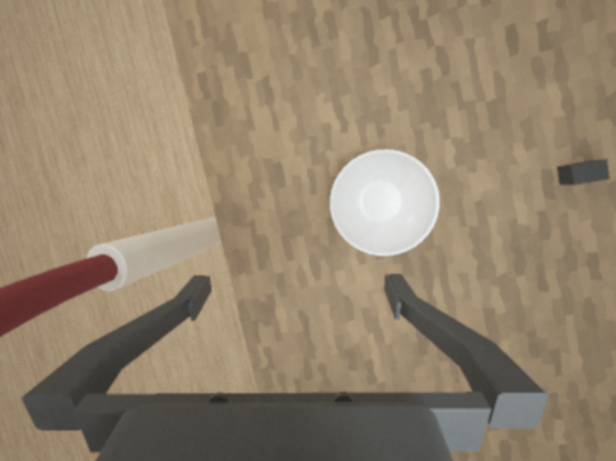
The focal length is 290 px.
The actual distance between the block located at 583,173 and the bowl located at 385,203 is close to 26 cm.
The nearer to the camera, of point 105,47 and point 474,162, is point 474,162.
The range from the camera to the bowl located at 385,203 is 46 cm.
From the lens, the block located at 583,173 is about 37 cm away.
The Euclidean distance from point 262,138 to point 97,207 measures 116 cm.
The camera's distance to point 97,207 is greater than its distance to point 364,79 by 85 cm.
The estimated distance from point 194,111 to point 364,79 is 29 cm.
